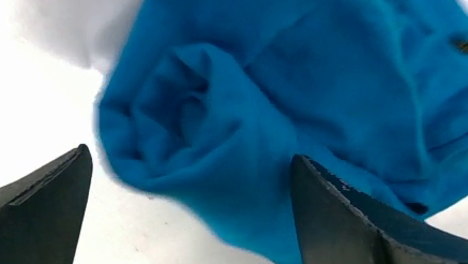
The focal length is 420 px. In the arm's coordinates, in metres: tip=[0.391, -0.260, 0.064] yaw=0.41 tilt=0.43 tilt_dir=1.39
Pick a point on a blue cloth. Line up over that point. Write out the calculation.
Blue cloth: pixel (302, 28)
Spot straight below the gripper: (190, 161)
Offset right in the picture ≈ 0.055 m
Offset up in the picture ≈ 0.034 m
Picture right, in the arm's axes = (cos(yaw), sin(yaw)) = (cos(0.41), sin(0.41)) = (0.917, 0.399)
Picture up, in the arm's axes = (-sin(yaw), cos(yaw)) = (-0.399, 0.917)
Move = offset right × picture right + offset up × picture up = 0.055 × (0.917, 0.399) + 0.034 × (-0.399, 0.917) = (0.037, 0.053) m
Target = tip + move = (0.391, -0.260) + (0.037, 0.053) = (0.428, -0.207) m
Length of the move = √(0.037² + 0.053²) = 0.065 m
Already lined up (within 0.02 m)? 0.065 ≥ 0.02, so no
